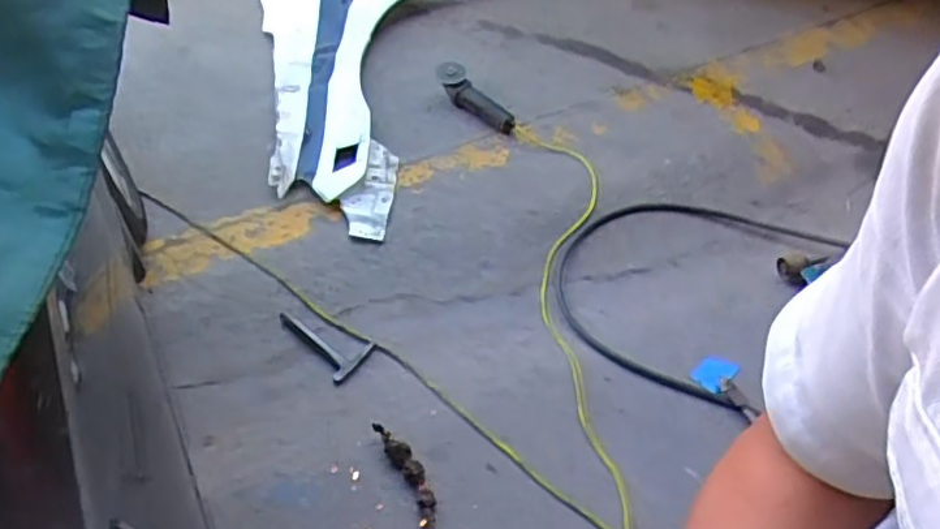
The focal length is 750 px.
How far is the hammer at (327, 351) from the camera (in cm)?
170.4
